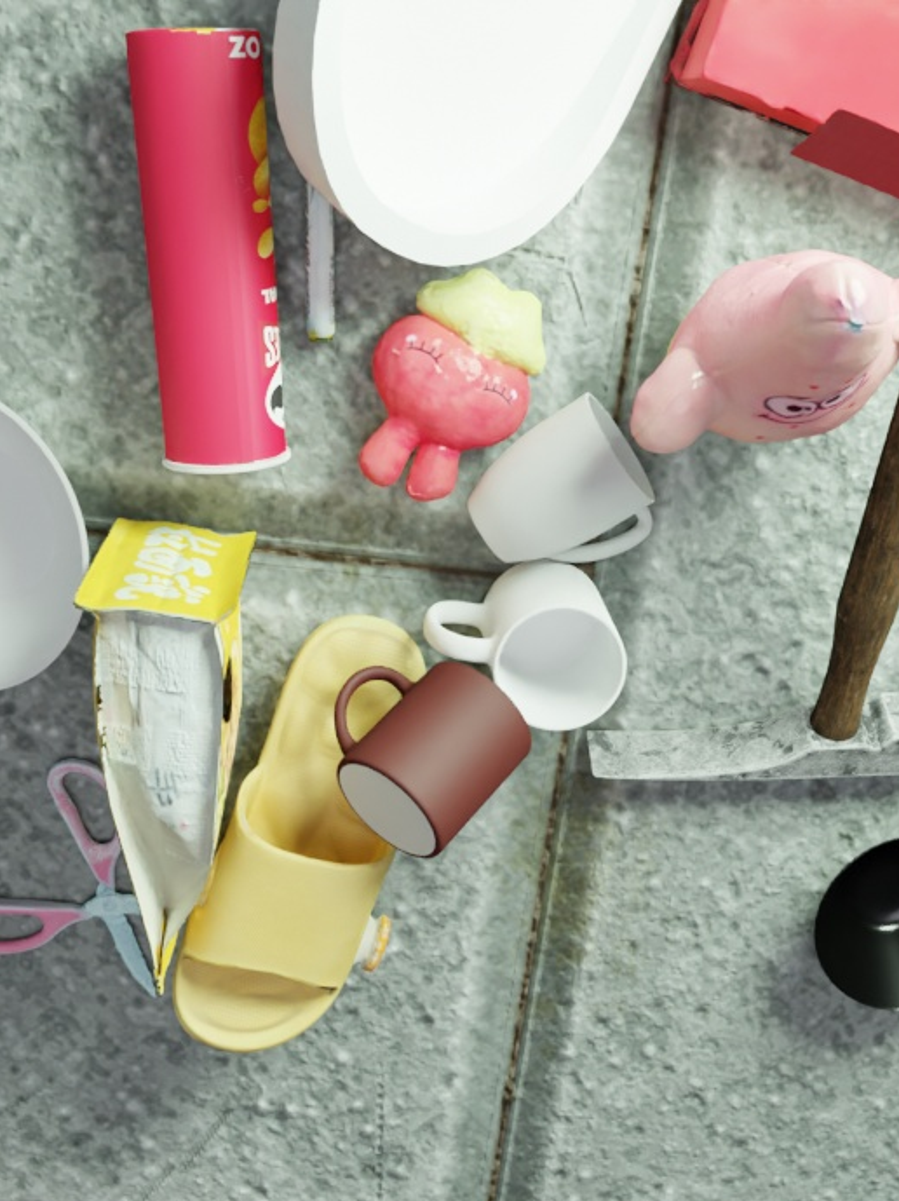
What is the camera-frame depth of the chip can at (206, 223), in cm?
84.0
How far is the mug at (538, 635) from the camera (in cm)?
91.5
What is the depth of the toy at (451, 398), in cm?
88.6
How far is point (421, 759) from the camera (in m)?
0.844
